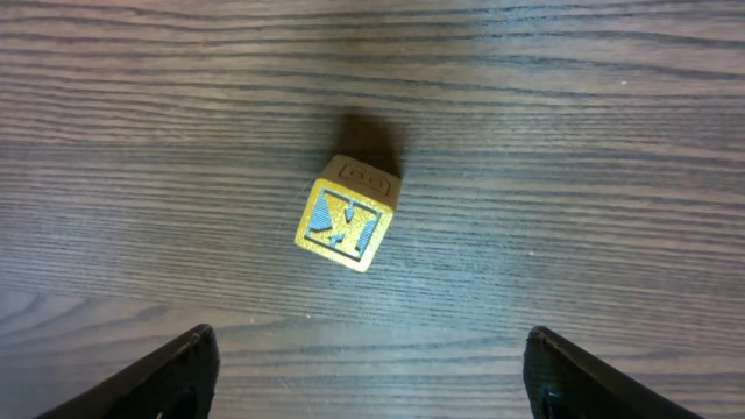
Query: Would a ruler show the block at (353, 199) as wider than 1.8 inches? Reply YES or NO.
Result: NO.
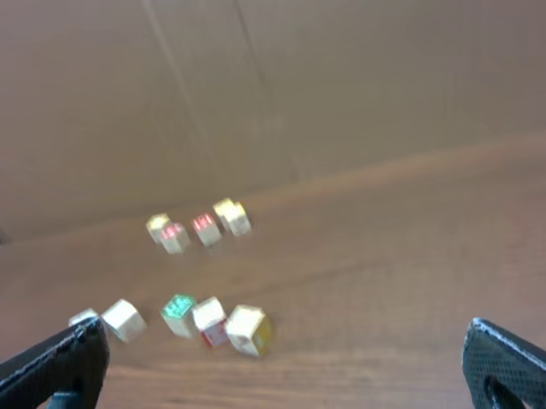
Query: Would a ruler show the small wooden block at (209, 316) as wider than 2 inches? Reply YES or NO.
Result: NO.
